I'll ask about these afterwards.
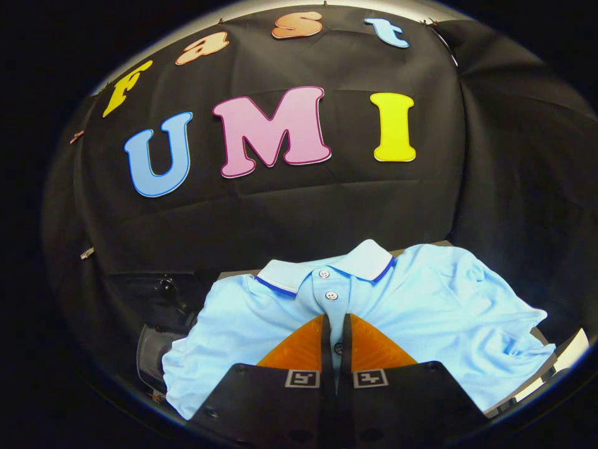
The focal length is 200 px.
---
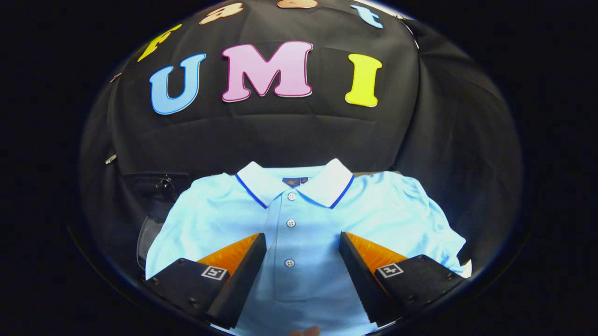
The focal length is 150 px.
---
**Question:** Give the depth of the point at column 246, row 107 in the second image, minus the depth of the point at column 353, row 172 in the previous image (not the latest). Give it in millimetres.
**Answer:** -112 mm

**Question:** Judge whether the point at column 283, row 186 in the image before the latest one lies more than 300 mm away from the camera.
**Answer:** yes

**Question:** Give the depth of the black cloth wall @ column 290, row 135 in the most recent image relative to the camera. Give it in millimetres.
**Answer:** 634 mm

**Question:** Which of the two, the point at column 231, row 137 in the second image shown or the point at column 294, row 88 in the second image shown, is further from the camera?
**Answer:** the point at column 231, row 137 in the second image shown

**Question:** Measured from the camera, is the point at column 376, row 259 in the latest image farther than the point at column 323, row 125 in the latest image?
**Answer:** no

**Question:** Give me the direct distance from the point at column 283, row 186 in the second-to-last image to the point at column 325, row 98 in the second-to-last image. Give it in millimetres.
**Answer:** 364 mm

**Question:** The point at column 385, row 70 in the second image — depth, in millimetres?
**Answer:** 455 mm

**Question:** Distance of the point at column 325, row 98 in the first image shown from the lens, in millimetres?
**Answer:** 533 mm

